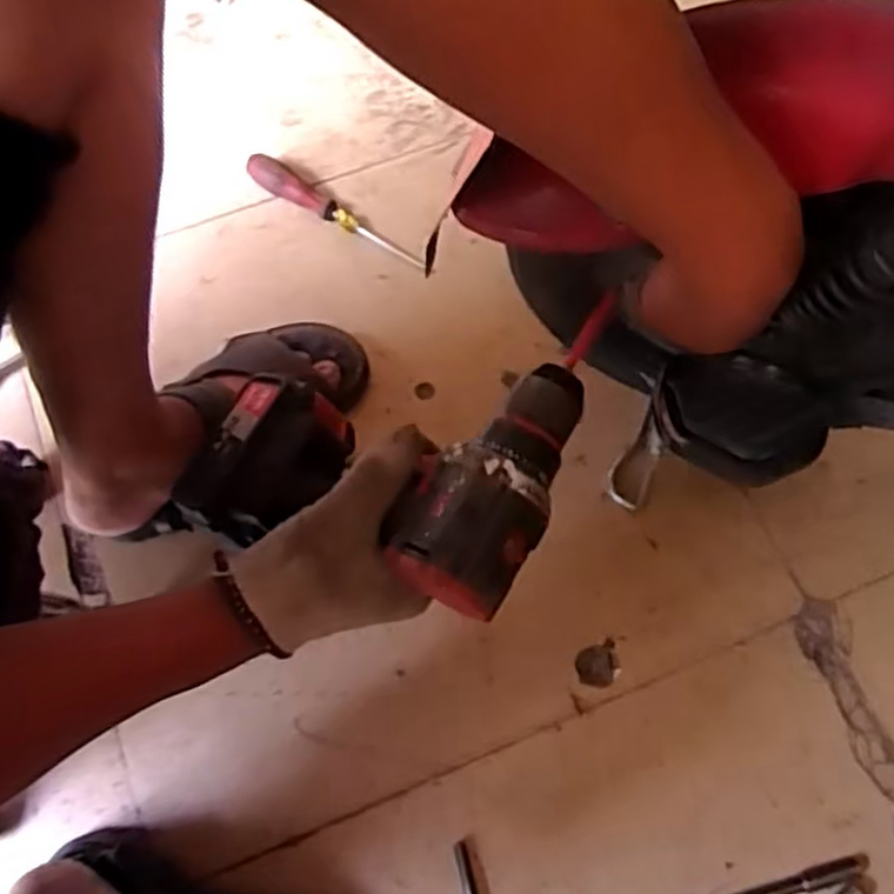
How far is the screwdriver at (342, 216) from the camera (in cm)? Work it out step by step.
Edge pixels: (248, 159), (424, 271)
Real span across the line of sight: about 21.6 cm
Apparent span = sqrt((424 - 248)^2 + (271 - 159)^2) = 209 px
Focal length: about 830 px
Depth = focal length * real span / apparent span = 830 * 21.6 / 209 = 85.8 cm
